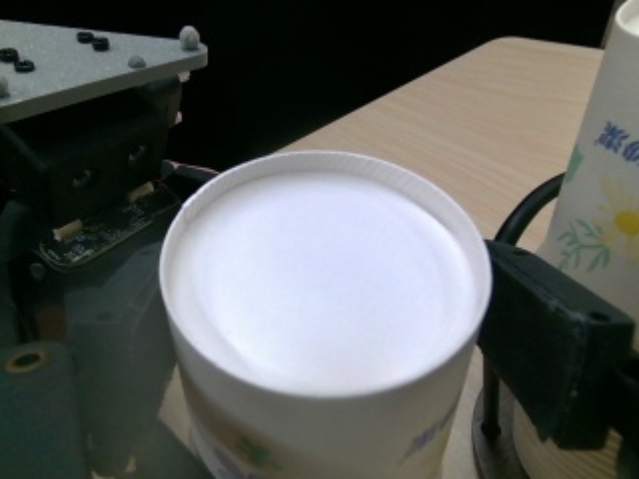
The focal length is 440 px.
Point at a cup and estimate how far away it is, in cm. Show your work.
Position in the image: (326, 260)
Opposite edges: (170, 315), (482, 315)
Apparent size = 482 - 170 = 312 px
Real size ≈ 4.7 cm
Depth = focal length · real size / apparent size = 440 · 4.7 / 312 = 6.6 cm
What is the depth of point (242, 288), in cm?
7.0
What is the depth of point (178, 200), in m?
0.154
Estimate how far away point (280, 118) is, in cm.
69.7
